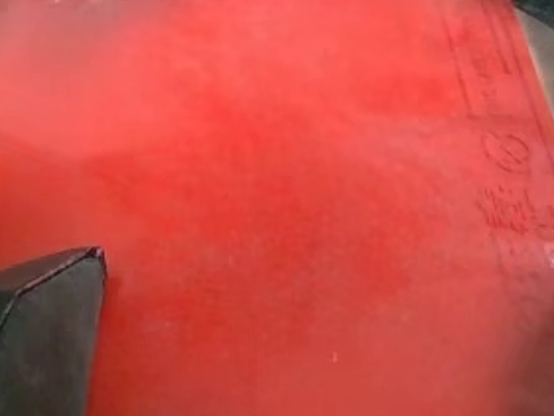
- How far back from the lens is the paddle @ (255, 213)? Roughly is fine.
- ~11 cm
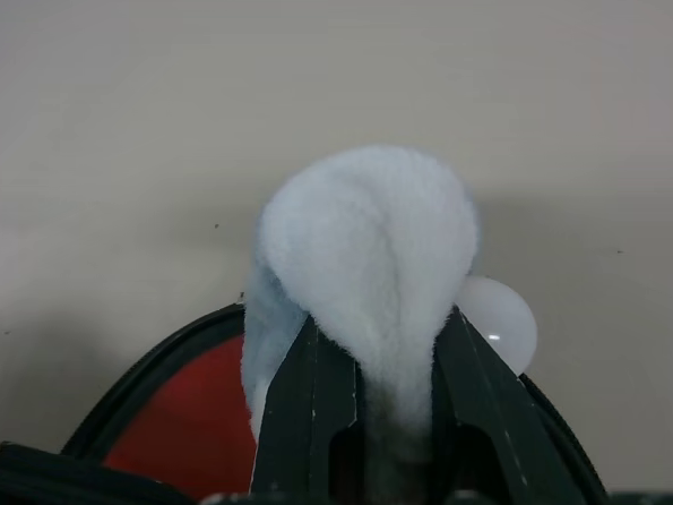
- How far back from the lens is the surface at (424, 335)? Roughly is fine.
- ~7 cm
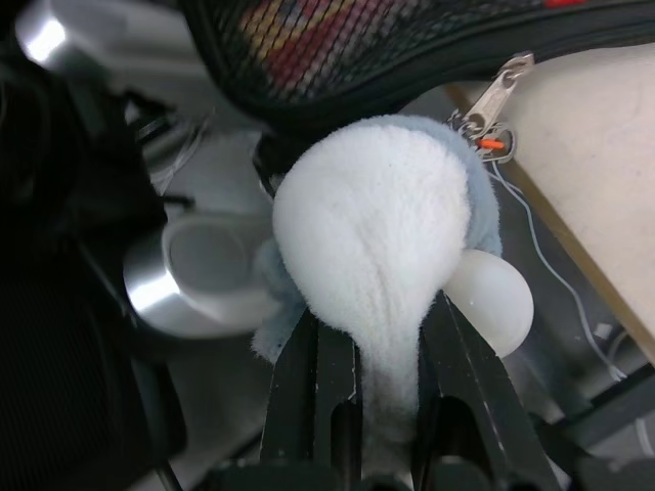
- How far back from the lens is the small white ball @ (491, 302)? Roughly is fine.
- ~9 cm
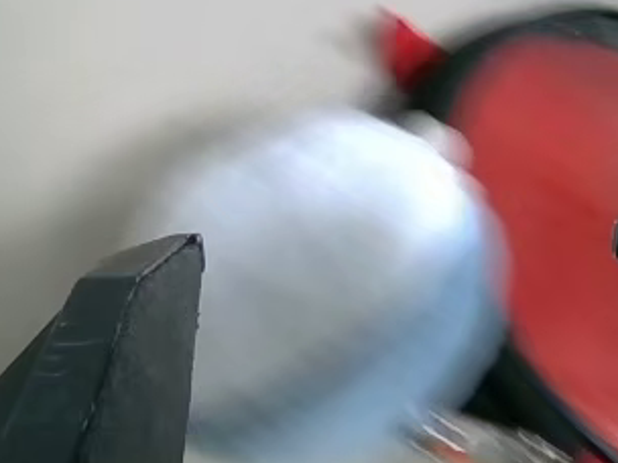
- How far back from the lens is the surface at (11, 415)? Roughly is fine.
- ~7 cm
